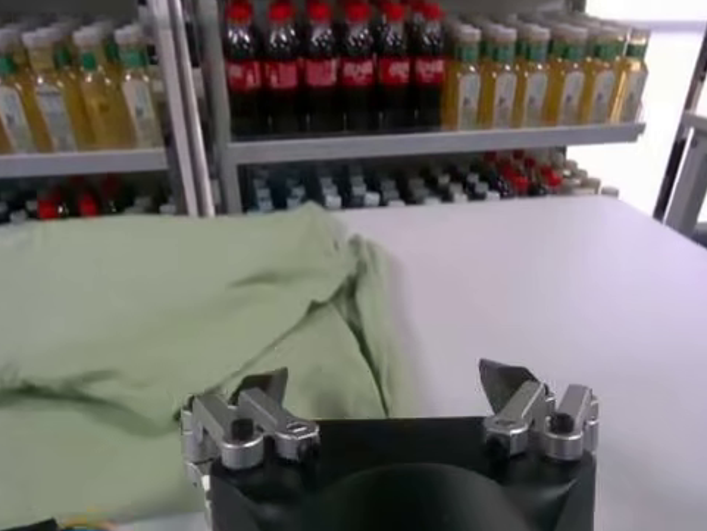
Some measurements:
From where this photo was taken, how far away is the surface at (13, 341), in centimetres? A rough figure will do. Around 30 centimetres.
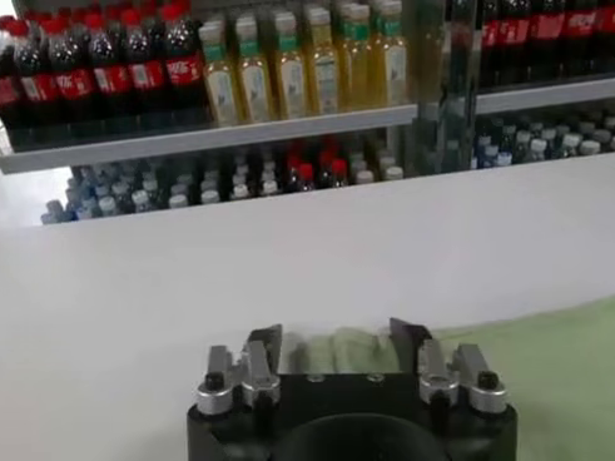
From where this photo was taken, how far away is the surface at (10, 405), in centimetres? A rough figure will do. Around 21 centimetres.
